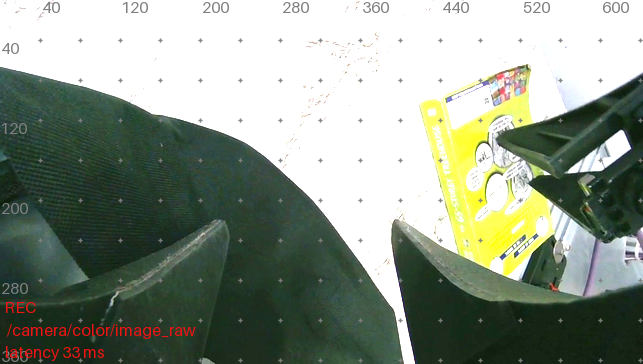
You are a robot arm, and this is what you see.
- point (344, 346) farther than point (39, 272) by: 0.058 m.
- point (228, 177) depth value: 0.180 m.
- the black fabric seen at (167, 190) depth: 0.146 m.
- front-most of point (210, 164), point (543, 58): Point (210, 164).
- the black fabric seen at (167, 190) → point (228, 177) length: 0.039 m.
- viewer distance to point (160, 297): 0.085 m.
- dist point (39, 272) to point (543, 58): 0.540 m.
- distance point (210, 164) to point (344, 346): 0.131 m.
